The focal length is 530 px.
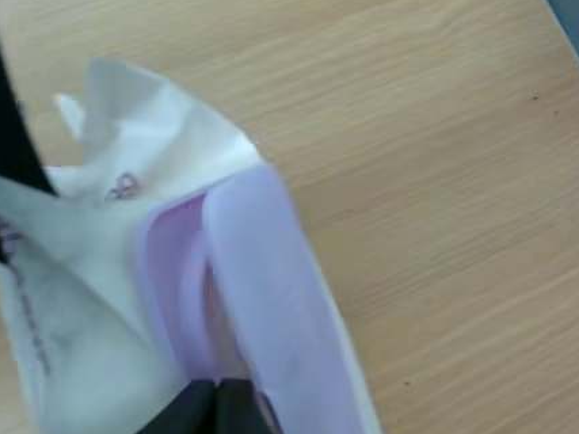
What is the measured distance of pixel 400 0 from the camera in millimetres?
327

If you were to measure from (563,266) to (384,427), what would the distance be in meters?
0.141

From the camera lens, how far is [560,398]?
0.910ft

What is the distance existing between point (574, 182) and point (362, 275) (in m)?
0.147

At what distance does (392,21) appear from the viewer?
322 millimetres

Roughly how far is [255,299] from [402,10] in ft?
0.840

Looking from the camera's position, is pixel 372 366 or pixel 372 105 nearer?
pixel 372 366

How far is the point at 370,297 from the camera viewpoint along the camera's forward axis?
27.2 centimetres

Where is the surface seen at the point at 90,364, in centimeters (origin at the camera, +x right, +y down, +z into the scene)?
(-4.8, 3.6, 12.4)

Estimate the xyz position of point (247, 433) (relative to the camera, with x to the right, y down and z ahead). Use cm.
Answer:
(-0.7, 3.6, 8.5)

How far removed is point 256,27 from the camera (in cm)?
30.3

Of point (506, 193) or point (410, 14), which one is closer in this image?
point (506, 193)

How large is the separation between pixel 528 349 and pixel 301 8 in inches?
9.03

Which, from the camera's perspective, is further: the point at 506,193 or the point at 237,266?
the point at 506,193

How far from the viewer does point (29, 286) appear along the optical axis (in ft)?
0.429

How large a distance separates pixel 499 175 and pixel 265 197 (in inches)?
8.47

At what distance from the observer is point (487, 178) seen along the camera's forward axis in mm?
306

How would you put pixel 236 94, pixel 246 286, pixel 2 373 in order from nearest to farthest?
1. pixel 246 286
2. pixel 2 373
3. pixel 236 94

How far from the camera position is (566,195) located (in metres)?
0.313

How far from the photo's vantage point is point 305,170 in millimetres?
285

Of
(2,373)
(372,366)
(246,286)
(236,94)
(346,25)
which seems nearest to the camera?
(246,286)

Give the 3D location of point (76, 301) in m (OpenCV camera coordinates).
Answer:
(-0.053, 0.021, 0.127)

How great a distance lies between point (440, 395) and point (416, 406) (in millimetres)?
14
